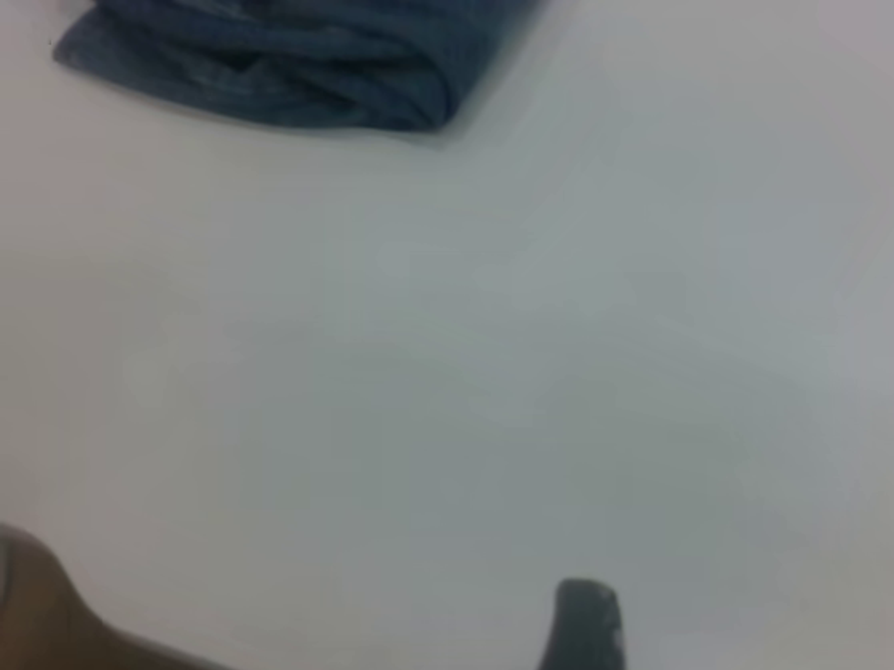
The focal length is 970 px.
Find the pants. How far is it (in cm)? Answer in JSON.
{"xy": [290, 59], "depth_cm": 53.5}
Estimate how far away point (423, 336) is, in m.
0.458
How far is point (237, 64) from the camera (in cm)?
54.0
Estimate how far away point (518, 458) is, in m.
0.428
